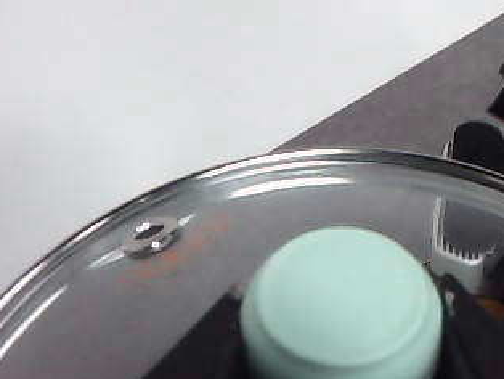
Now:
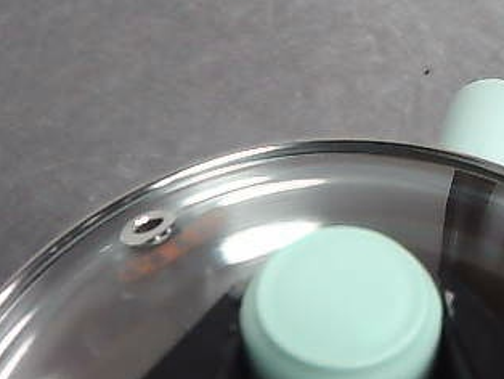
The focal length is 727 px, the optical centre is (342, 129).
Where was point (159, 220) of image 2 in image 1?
moved
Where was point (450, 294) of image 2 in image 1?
on the gripper
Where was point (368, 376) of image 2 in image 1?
moved
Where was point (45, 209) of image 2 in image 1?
hidden
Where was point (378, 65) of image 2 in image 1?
out of view
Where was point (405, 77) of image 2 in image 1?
out of view
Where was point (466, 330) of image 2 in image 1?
on the gripper
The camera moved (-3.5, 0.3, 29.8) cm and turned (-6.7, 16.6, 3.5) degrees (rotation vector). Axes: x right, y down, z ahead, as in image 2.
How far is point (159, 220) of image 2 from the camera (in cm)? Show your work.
Same point in image 1: it moved, so can't triangulate
Depth: about 17.1 cm
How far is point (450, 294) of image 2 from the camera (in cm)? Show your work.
Same point in image 1: it moves with the camera, so can't triangulate
Depth: about 11.3 cm
